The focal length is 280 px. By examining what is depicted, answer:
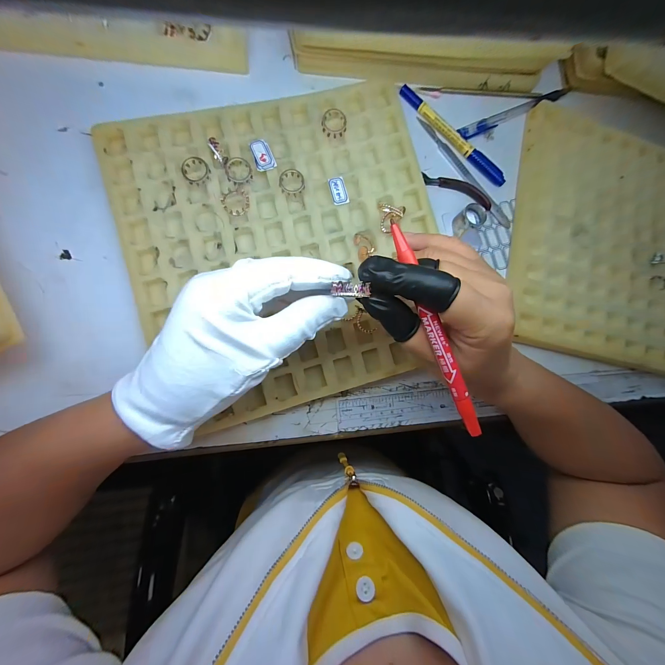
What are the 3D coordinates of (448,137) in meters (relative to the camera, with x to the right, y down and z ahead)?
(0.120, -0.203, 0.289)

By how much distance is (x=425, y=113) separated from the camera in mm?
287

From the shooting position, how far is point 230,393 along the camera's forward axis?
0.142 metres

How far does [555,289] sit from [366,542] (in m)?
0.290

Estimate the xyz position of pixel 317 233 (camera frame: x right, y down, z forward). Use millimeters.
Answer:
(-13, -88, 247)

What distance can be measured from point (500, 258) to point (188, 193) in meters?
0.304

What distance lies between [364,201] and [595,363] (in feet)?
0.955

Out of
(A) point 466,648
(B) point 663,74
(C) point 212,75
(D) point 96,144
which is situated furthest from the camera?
(B) point 663,74

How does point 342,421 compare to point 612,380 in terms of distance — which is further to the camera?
point 612,380

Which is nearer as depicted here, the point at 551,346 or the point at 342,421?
the point at 342,421

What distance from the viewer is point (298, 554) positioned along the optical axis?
0.181 m

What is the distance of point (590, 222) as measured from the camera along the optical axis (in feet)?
0.958

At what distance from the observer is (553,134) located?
0.981ft

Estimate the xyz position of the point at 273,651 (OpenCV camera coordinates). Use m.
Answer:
(-0.029, 0.158, 0.138)

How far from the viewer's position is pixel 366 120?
0.844 ft

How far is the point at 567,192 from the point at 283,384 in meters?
0.352

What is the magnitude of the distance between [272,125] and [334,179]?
2.96 inches

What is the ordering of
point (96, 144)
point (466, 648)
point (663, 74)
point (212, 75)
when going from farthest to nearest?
point (663, 74) > point (212, 75) > point (96, 144) > point (466, 648)

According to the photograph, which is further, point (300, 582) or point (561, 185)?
point (561, 185)

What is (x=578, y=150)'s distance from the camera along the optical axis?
0.299 metres

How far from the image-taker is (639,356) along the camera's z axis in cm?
29.3

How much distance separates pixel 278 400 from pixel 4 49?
35.0 cm

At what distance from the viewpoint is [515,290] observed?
279 mm
